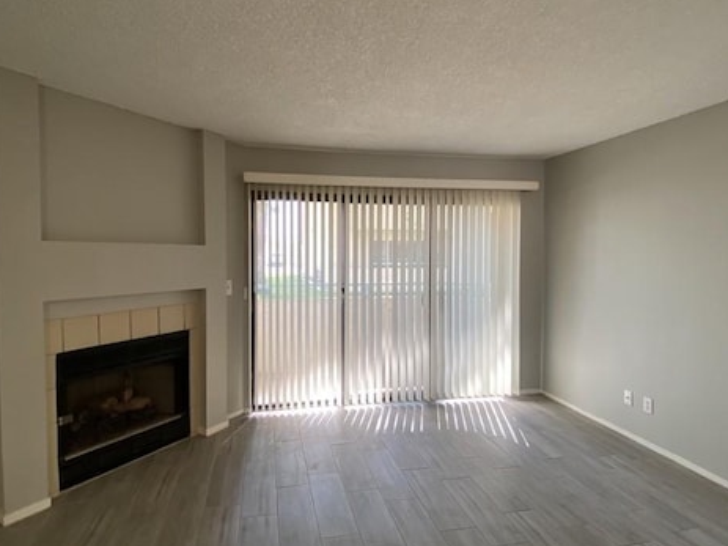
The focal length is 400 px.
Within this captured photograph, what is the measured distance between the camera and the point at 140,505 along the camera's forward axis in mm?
2314

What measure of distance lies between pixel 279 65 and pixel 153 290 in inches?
69.9

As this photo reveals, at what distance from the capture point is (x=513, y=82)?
2.29m

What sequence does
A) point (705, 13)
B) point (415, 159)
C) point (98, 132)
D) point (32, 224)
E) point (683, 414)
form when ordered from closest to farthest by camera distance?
point (705, 13)
point (32, 224)
point (98, 132)
point (683, 414)
point (415, 159)

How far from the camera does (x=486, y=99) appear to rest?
2548 mm

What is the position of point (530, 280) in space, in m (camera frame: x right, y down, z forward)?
(1.74, 0.08, 4.32)

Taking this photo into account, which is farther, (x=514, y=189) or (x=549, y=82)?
(x=514, y=189)

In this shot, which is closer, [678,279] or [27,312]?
[27,312]

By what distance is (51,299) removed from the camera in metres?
2.24

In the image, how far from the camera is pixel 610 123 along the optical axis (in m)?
3.09

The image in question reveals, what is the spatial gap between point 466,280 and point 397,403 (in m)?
1.43

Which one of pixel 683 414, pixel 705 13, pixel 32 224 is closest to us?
pixel 705 13

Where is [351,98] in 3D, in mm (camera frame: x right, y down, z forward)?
(-88, -1091, 2469)

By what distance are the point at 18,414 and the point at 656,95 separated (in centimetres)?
419

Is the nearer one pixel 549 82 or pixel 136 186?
pixel 549 82

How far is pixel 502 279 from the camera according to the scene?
168 inches

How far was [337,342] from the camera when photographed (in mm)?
3861

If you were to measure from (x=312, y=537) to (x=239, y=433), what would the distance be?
142 cm

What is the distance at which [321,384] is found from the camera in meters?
3.86

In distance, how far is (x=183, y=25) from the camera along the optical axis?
1.65m

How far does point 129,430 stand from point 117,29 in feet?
8.54

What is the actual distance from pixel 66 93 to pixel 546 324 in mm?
4552

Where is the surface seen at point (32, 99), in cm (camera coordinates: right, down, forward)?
(-185, -96, 210)
